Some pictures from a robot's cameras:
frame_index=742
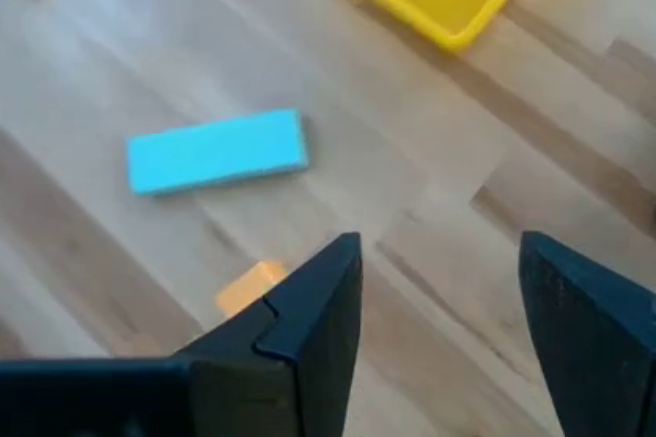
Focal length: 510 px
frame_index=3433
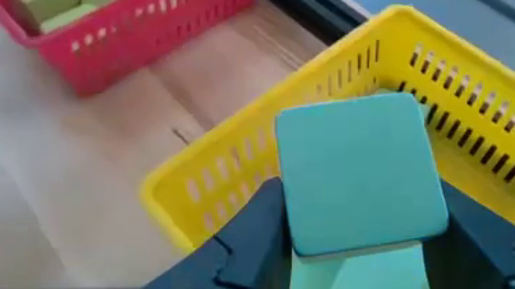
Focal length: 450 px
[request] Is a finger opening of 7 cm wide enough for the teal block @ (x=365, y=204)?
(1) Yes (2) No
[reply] 1
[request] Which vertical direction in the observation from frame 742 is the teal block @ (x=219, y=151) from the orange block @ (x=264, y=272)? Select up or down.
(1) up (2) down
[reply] 1
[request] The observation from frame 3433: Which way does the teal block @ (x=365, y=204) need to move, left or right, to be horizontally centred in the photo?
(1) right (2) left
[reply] 2
